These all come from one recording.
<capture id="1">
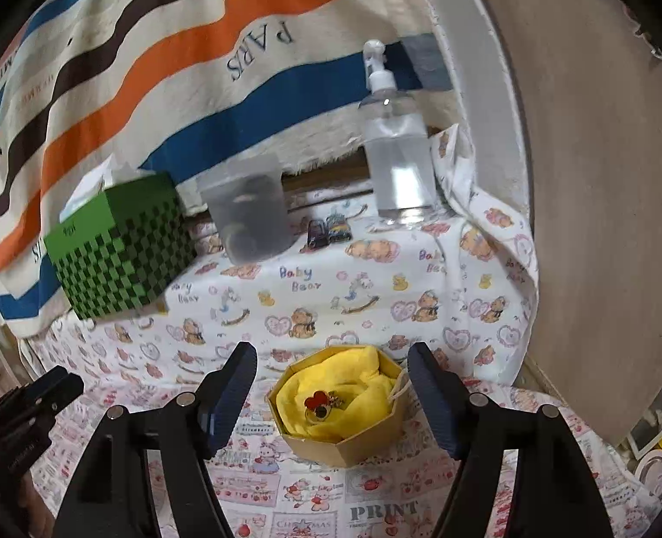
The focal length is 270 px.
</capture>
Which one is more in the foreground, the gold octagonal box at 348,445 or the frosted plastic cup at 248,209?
The gold octagonal box
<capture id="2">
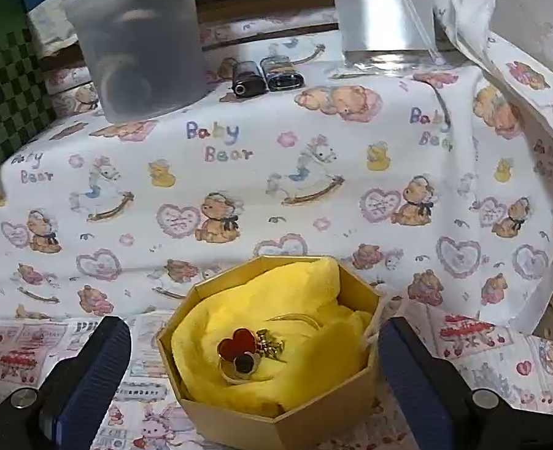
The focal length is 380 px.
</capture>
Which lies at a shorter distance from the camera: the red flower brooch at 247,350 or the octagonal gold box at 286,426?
The octagonal gold box
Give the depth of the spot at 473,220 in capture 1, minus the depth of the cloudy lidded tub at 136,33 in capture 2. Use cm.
3.5 cm
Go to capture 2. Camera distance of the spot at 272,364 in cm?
20.6 cm
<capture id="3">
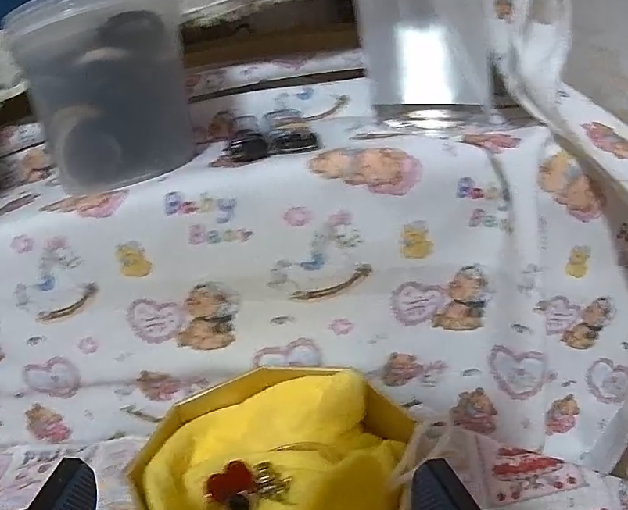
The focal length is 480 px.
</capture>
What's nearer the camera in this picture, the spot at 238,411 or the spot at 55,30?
The spot at 55,30
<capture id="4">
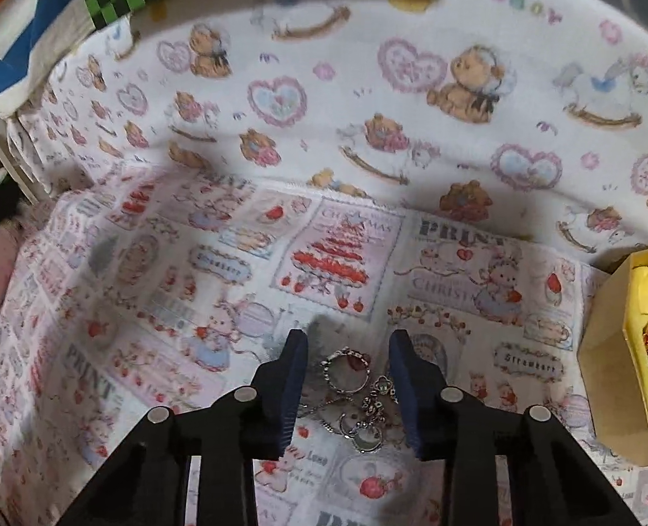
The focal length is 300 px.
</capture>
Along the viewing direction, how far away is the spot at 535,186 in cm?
11.9 cm
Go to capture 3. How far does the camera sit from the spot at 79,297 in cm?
21.9 cm
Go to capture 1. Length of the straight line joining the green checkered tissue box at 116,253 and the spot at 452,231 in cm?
33.8 cm
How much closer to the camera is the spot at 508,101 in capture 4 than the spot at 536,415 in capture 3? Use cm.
14.3 cm
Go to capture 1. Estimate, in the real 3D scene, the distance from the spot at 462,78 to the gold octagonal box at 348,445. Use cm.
42.8 cm
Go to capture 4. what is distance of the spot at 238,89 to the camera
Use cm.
14.2 cm
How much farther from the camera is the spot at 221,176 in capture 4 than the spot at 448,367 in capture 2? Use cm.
12.7 cm
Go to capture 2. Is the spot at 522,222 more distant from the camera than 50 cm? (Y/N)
N
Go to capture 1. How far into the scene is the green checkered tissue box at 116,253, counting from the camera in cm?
20.8 cm
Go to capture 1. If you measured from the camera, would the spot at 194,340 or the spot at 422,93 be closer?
The spot at 422,93
